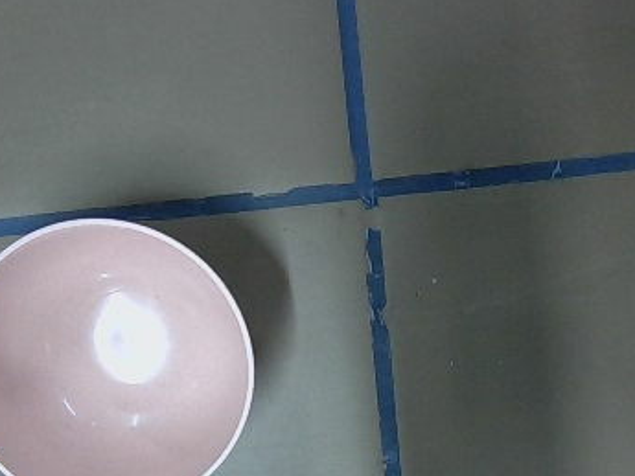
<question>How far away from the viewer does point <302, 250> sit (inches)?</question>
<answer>18.8 inches.</answer>
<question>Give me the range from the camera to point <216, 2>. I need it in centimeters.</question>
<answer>46.7 centimeters.</answer>
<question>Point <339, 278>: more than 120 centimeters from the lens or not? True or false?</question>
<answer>False.</answer>
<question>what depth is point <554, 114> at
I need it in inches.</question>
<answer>18.5 inches.</answer>
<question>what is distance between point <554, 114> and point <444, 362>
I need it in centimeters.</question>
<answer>14.9 centimeters.</answer>
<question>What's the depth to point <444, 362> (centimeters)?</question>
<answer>48.0 centimeters.</answer>
